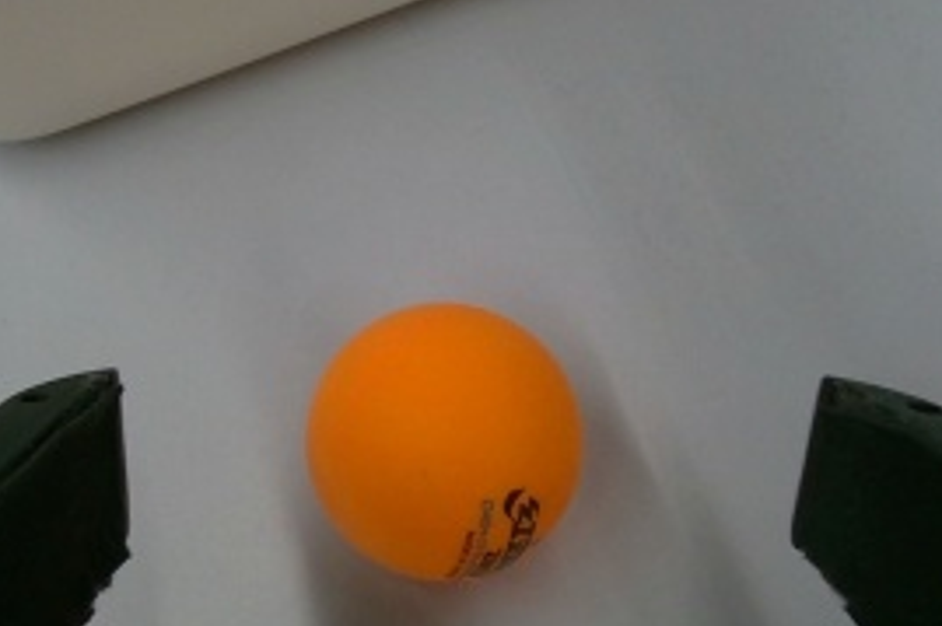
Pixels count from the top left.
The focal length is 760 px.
Question: Would the ball at (446, 438) make it through a 7.2 cm-wide passage? Write 1 for yes and 0 for no.
Answer: 1

Question: Camera distance of the ball at (446, 438)? In cm, please. Just the number.
Answer: 9.8

